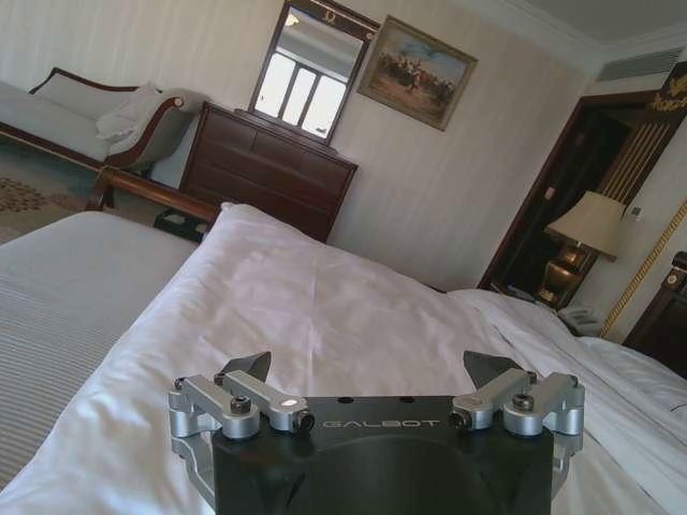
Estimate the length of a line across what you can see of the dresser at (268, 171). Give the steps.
Real size ≈ 111.4 cm
Edge pixels: (192, 145), (343, 197)
Apparent size = sqrt((343 - 192)^2 + (197 - 145)^2) = 160 px
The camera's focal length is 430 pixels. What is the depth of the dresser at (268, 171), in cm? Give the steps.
Distance from the camera = focal length * real size / apparent size = 430 * 111.4 / 160 = 299.4 cm
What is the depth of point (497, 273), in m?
3.787
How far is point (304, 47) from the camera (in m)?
3.168
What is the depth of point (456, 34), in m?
3.250
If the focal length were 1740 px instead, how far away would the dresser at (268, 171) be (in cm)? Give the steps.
Distance from the camera = focal length * real size / apparent size = 1740 * 111.4 / 160 = 1211.5 cm
